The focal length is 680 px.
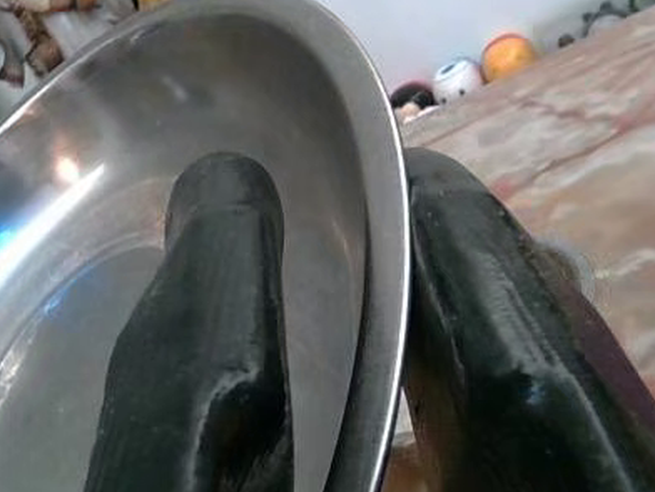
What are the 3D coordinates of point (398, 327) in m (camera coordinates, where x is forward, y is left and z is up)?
(0.070, -0.007, -0.008)

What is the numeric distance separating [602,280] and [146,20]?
283 mm

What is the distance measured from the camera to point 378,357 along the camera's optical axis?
70 millimetres

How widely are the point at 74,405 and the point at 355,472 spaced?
0.127m

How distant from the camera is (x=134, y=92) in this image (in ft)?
0.598

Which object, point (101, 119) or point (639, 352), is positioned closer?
point (101, 119)

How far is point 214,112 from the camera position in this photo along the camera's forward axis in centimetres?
16.6

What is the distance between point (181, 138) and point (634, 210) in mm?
318

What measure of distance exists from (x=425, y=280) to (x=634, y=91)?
1.943ft

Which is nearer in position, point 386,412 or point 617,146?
point 386,412

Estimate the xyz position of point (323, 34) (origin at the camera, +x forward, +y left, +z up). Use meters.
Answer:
(0.117, 0.001, 0.037)

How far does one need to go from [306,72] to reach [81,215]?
10.9cm

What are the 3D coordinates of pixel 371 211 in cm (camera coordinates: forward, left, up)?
(8.2, -0.5, 0.4)

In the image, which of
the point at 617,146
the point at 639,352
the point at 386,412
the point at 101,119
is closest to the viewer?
the point at 386,412

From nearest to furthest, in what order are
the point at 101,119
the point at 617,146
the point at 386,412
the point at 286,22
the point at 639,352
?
the point at 386,412
the point at 286,22
the point at 101,119
the point at 639,352
the point at 617,146

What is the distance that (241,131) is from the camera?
157 millimetres

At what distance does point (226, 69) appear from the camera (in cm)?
15.5

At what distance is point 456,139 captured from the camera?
0.766m

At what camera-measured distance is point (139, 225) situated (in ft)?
0.620

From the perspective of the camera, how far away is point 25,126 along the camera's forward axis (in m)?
0.198

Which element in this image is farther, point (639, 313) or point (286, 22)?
point (639, 313)

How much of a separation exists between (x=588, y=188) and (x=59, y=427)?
1.302ft

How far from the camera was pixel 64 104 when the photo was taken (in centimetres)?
19.3
